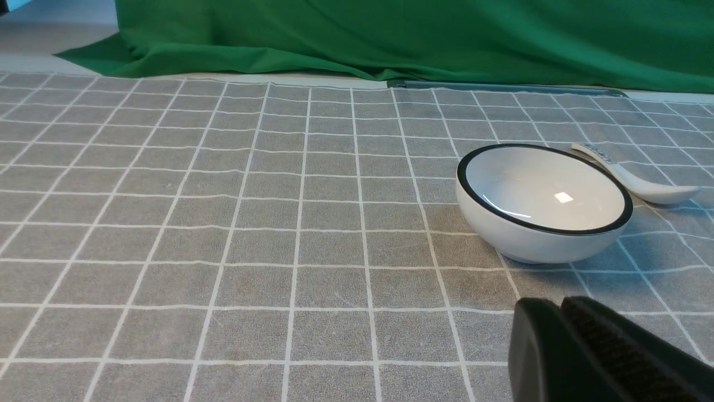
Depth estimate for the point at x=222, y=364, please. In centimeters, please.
27.2 cm.
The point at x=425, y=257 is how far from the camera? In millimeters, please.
Maybe 355 mm.
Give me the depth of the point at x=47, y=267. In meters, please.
About 0.326 m from the camera.
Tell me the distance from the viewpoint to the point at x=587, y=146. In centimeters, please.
50.1 cm.
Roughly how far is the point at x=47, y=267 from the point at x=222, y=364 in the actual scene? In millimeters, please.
Looks like 145 mm.
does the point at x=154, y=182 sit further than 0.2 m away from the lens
Yes.
